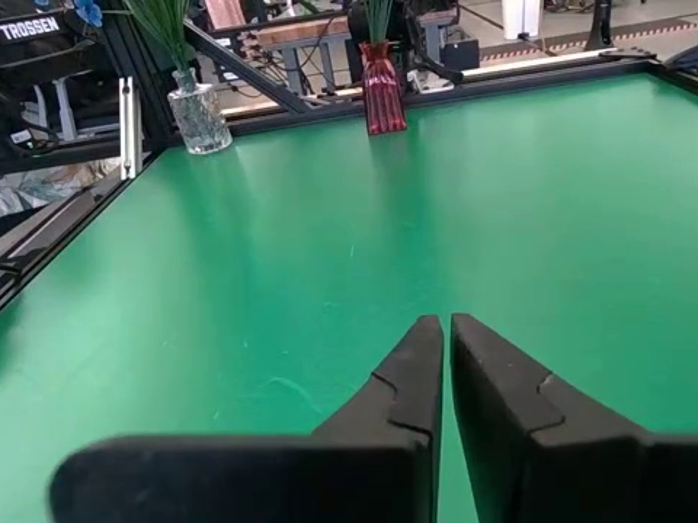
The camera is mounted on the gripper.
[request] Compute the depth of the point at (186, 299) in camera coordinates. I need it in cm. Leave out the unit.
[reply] 37.1
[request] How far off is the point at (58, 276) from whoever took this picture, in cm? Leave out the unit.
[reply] 44.3
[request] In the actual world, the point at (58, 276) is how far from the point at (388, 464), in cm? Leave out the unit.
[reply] 48.5
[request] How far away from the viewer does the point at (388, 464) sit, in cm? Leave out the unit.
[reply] 3.4
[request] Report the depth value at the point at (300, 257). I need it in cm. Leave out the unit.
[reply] 39.3
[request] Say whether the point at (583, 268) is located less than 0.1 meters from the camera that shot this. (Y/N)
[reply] N.
